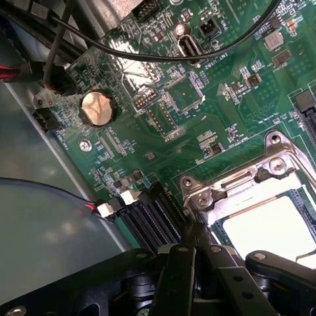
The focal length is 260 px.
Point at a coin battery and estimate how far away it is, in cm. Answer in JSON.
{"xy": [96, 107], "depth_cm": 15.4}
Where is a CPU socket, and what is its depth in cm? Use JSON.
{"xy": [279, 218], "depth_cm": 14.5}
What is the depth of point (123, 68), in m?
0.148
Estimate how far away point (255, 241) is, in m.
0.153
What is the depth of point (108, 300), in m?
0.088
